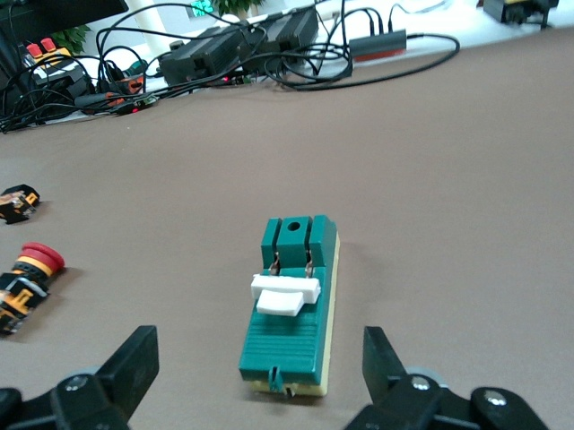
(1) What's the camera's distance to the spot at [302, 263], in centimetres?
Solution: 22.1
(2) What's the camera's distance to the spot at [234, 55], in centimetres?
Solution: 73.1
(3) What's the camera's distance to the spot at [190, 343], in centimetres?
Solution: 23.7
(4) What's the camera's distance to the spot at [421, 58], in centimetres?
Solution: 52.2
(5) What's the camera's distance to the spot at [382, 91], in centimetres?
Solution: 46.6
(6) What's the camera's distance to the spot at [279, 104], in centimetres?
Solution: 52.0
